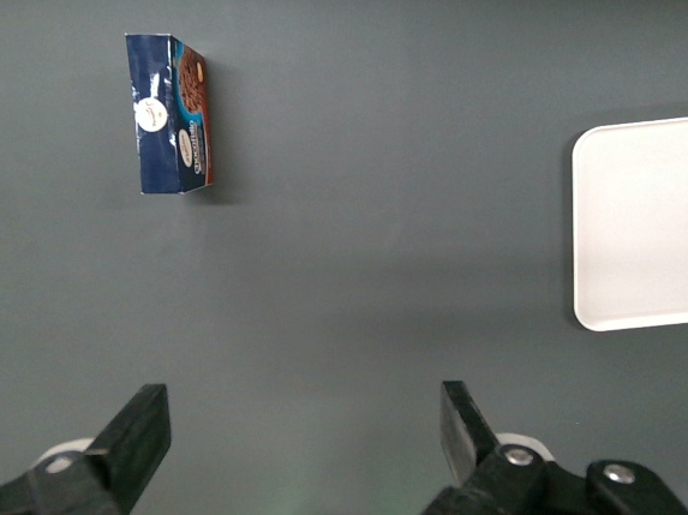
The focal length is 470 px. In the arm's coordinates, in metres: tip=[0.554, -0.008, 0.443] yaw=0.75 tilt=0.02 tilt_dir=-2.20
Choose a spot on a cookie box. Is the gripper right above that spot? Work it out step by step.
Cookie box: pixel (171, 114)
Spot straight below the gripper: (330, 216)
Offset right in the image ≈ -0.152 m
Offset up in the image ≈ 0.118 m
Image right, in the arm's axes = (cos(yaw), sin(yaw)) = (cos(0.75), sin(0.75)) = (0.732, 0.682)
Image up, in the arm's axes = (-sin(yaw), cos(yaw)) = (-0.682, 0.732)
Move = offset right * image right + offset up * image up = -0.152 * (0.732, 0.682) + 0.118 * (-0.682, 0.732) = (-0.192, -0.017) m
Target = tip + move = (0.554, -0.008) + (-0.192, -0.017) = (0.362, -0.025) m
Distance to move = sqrt((-0.192)^2 + (-0.017)^2) = 0.193 m
Lined up (within 0.02 m)? 0.193 >= 0.02, so no
